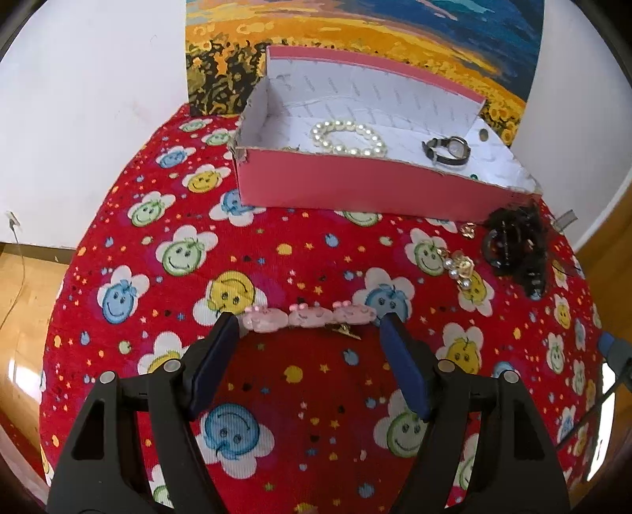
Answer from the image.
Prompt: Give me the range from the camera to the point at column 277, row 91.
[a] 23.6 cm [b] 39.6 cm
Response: [a]

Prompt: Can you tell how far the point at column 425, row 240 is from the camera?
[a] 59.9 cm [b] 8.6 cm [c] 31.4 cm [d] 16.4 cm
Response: [d]

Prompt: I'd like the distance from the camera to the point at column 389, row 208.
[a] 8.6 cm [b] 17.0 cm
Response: [b]

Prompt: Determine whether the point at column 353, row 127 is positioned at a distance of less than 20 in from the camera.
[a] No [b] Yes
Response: [b]

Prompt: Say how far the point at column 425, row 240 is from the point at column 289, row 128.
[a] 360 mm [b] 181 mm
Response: [b]

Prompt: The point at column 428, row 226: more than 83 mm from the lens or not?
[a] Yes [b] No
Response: [a]

